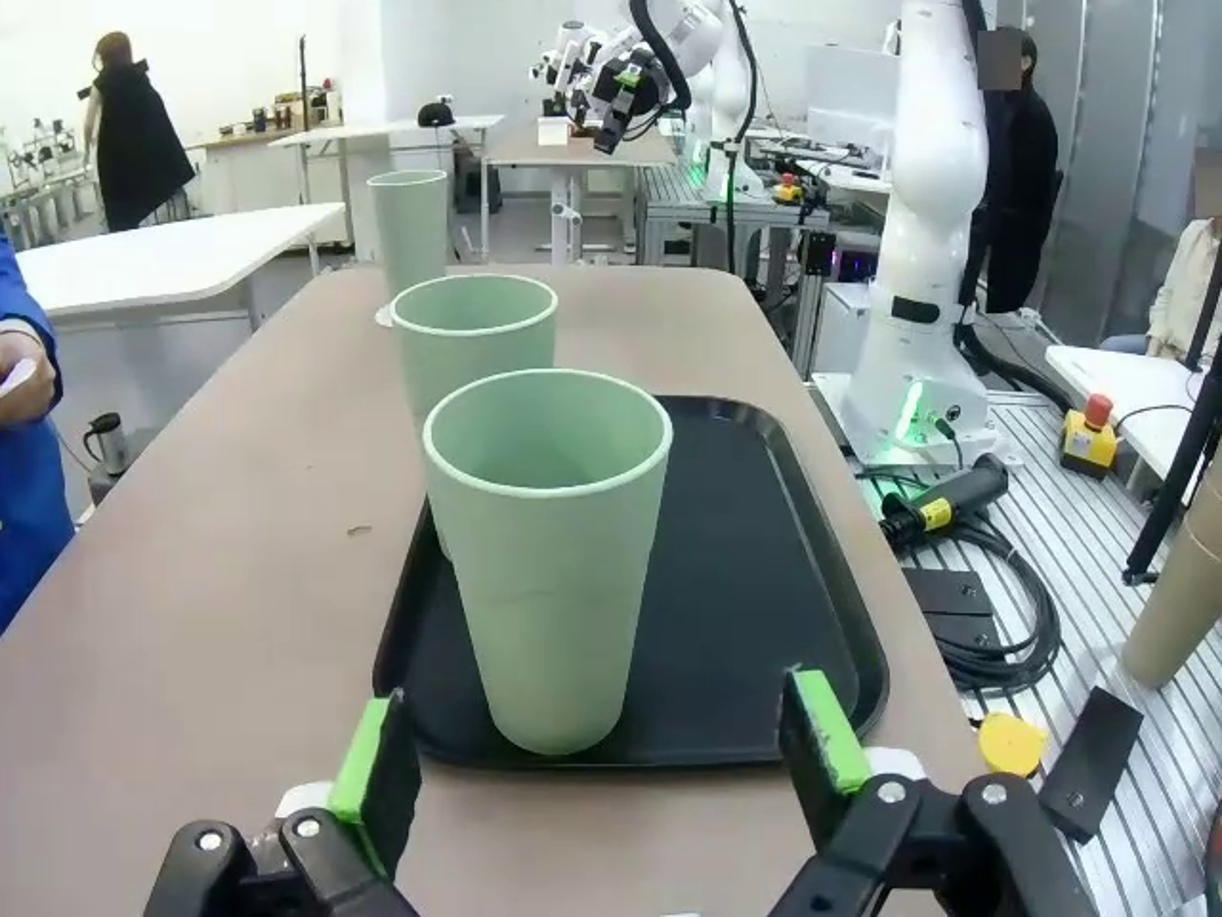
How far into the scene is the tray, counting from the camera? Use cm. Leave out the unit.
39.4
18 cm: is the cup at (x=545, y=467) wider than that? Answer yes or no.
no
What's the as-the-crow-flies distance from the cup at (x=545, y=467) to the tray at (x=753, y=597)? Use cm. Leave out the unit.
16.3
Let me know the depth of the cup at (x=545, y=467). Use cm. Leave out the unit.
30.1
